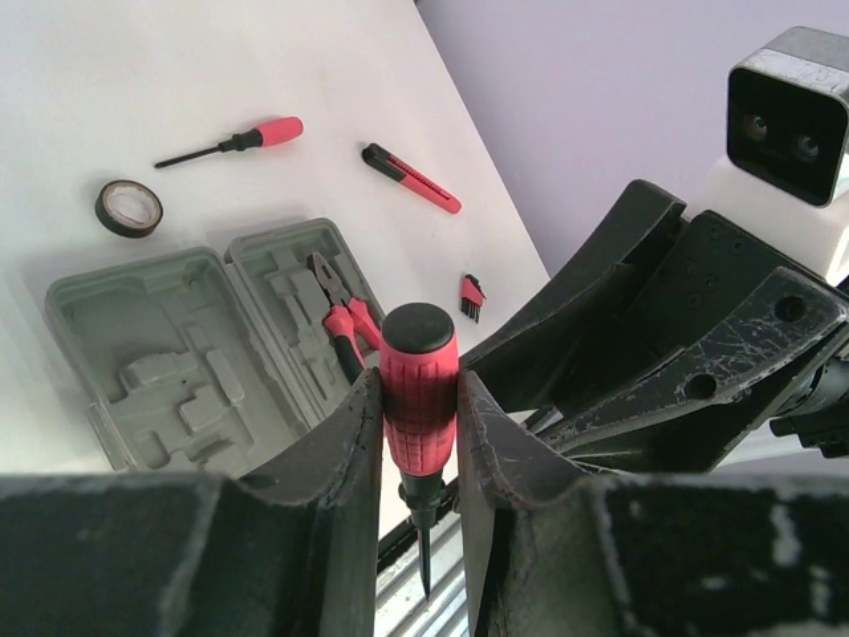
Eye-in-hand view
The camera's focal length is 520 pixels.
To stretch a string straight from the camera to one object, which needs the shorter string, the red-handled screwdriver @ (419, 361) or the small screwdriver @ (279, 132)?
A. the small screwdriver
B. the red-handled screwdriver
B. the red-handled screwdriver

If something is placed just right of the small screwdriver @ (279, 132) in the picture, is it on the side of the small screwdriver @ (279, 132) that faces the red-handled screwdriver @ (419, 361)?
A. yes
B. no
A. yes

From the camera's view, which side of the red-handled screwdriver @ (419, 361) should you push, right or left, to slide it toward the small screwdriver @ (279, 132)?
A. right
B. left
A. right

